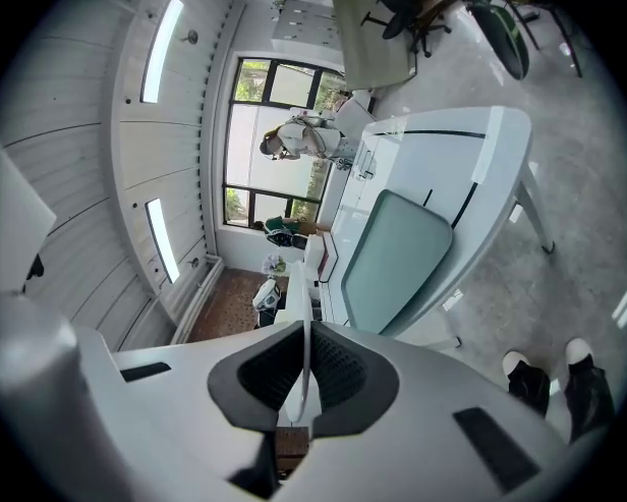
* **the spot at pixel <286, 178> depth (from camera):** 294.9 cm
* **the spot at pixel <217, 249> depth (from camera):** 348.6 cm
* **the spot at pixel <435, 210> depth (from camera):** 21.6 cm
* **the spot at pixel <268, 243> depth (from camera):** 342.4 cm
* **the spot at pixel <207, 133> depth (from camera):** 197.5 cm
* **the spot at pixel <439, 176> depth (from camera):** 20.5 cm
